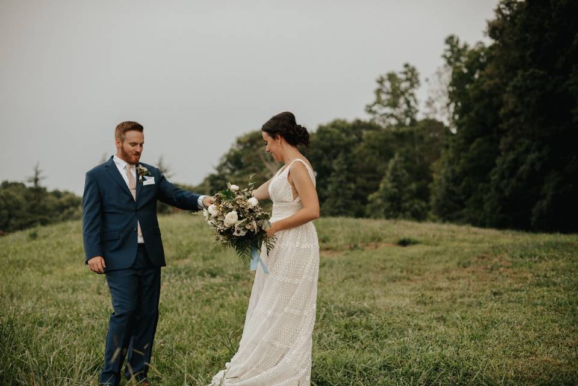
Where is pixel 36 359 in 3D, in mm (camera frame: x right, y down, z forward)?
(-2391, 1576, 4215)

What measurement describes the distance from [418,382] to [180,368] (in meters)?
2.36

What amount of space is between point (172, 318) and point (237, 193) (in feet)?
11.3

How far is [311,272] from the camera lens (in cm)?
410

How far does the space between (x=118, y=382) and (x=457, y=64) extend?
38523 mm

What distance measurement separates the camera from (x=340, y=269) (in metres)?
10.5

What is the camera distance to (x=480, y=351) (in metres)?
5.02

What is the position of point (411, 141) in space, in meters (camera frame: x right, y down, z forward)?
(12.97, -5.45, 47.12)

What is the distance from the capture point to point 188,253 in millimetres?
12906

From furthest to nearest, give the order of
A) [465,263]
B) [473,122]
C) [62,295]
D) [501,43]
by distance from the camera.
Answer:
[473,122]
[501,43]
[465,263]
[62,295]

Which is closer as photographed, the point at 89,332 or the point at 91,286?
the point at 89,332

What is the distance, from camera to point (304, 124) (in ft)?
14.6

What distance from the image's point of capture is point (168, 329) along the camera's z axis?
6.29m

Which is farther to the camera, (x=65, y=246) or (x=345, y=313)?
(x=65, y=246)

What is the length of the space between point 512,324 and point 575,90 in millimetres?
16331

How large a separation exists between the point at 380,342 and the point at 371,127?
46137 millimetres

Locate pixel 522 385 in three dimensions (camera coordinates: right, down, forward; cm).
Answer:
(220, 181, 419)

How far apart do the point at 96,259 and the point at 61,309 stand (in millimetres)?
3779

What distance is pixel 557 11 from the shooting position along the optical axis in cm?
1952

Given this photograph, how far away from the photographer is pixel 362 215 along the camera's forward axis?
43938 millimetres

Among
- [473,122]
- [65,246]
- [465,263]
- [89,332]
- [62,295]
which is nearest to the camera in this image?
[89,332]

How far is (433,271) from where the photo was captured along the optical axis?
10195 millimetres

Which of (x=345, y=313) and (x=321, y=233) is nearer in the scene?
(x=345, y=313)
